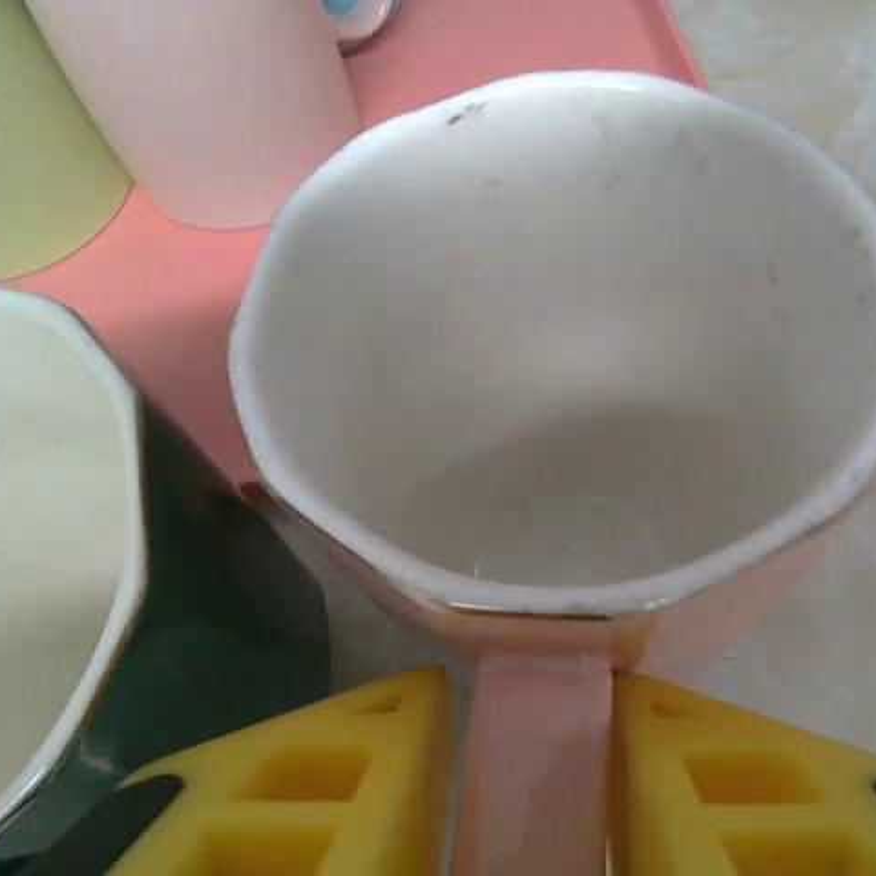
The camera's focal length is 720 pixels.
**Need to move the gripper away from the white mug near (218, 99) — which way sideways should it go? Answer in JSON.**
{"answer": "right"}

**For reaching the white mug near (218, 99), does the pink tray near (157, 283) go up or down in the picture? Answer in JSON.**
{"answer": "up"}

**Gripper stays still; the pink tray near (157, 283) moves. Left or right in the image to align? Answer in JSON.**
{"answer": "right"}

